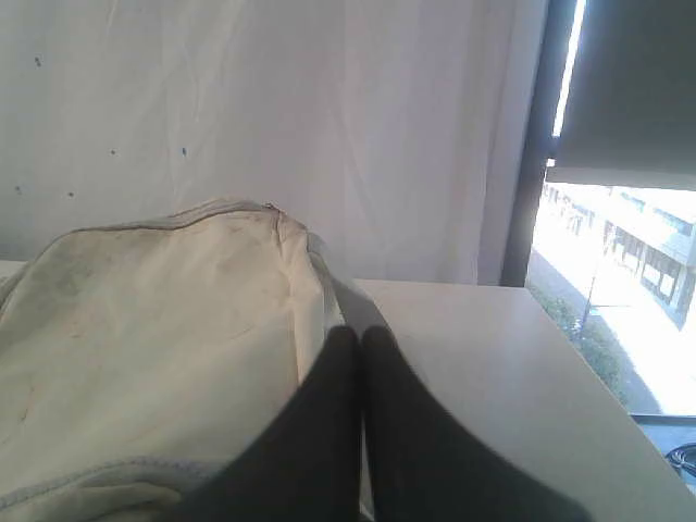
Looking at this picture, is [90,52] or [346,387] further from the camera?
[90,52]

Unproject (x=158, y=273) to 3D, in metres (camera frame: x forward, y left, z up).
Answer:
(0.437, 0.153, -0.029)

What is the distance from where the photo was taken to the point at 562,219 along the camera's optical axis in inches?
45.94

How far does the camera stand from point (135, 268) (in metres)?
0.442

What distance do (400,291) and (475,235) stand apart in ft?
0.524

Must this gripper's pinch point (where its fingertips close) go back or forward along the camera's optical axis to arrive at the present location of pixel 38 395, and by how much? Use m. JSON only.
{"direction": "forward", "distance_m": 0.220}

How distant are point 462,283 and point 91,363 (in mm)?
598

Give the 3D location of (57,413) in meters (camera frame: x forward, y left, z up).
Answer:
(0.331, 0.177, -0.108)

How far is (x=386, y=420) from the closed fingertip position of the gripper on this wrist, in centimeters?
4.1

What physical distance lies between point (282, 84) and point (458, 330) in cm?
39.1

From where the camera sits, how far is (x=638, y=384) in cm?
149.6

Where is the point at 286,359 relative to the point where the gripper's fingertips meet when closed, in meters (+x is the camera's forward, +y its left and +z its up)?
(0.209, 0.038, -0.041)

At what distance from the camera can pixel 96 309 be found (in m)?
0.399

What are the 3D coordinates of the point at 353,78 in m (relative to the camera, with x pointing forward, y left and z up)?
(0.719, -0.010, 0.213)

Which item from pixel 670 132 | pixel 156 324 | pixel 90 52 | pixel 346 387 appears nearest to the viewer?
pixel 346 387

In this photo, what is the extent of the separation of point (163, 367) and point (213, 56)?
471 mm

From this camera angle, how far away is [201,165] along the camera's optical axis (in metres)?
0.749

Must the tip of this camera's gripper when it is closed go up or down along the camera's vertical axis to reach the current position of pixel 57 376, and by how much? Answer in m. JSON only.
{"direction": "down", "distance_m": 0.057}

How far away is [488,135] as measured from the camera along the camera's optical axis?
0.763 metres

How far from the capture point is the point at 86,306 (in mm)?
400

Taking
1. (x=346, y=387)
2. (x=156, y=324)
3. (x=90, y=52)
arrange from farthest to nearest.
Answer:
1. (x=90, y=52)
2. (x=156, y=324)
3. (x=346, y=387)

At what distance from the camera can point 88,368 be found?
0.359 m

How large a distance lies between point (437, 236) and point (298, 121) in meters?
0.270

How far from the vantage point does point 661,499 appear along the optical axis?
406 millimetres

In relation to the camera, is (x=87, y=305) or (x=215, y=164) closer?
(x=87, y=305)

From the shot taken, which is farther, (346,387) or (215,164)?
(215,164)

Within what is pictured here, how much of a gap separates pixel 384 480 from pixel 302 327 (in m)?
0.277
